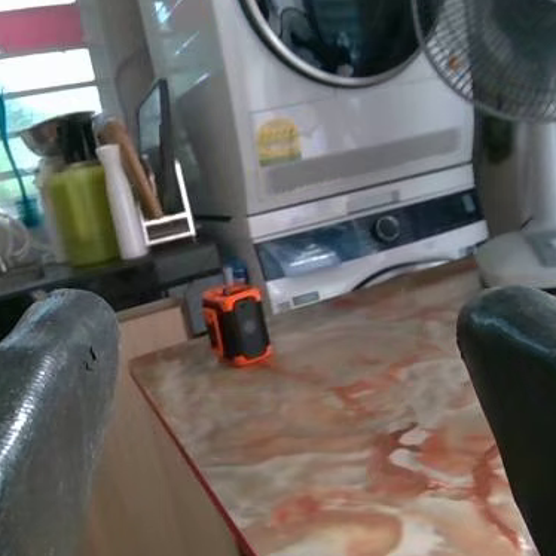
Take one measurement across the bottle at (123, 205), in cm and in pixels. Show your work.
Physical size: about 22.5 cm
Edges: (109, 144), (136, 258)
Apparent size = sqrt((136 - 109)^2 + (258 - 144)^2) = 117 px
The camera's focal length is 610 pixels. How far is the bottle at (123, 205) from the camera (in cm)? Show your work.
Depth = focal length * physical size / apparent size = 610 * 22.5 / 117 = 117.3 cm
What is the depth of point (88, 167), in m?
1.137
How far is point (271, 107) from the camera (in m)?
1.060
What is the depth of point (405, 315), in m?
0.825
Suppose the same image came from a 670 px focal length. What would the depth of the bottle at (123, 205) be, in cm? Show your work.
Depth = focal length * physical size / apparent size = 670 * 22.5 / 117 = 128.8 cm
